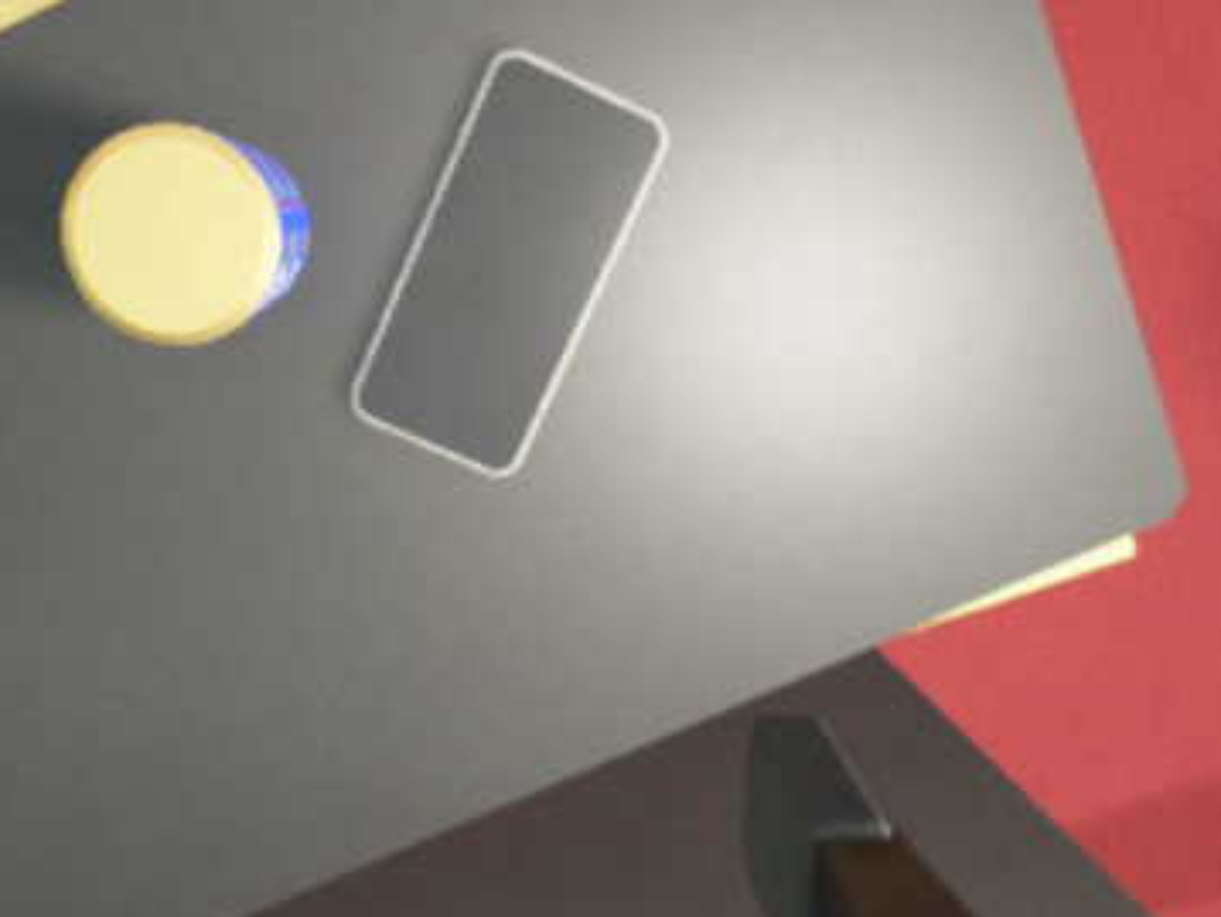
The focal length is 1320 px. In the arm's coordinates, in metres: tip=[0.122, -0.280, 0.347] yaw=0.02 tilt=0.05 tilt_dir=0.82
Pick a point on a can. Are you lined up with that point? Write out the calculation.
Can: pixel (182, 233)
Spot straight below the gripper: (396, 360)
Error right in the image ≈ -0.062 m
Error up in the image ≈ 0.053 m
Image right, in the arm's axes = (cos(yaw), sin(yaw)) = (cos(0.02), sin(0.02)) = (1.000, 0.020)
Image up, in the arm's axes = (-sin(yaw), cos(yaw)) = (-0.020, 1.000)
Move = error right × image right + error up × image up = -0.062 × (1.000, 0.020) + 0.053 × (-0.020, 1.000) = (-0.063, 0.052) m
Goal = tip + move = (0.122, -0.280) + (-0.063, 0.052) = (0.059, -0.228) m
Distance to move = √((-0.063)² + 0.052²) = 0.082 m
Lined up (within 0.02 m)? 0.082 ≥ 0.02, so no
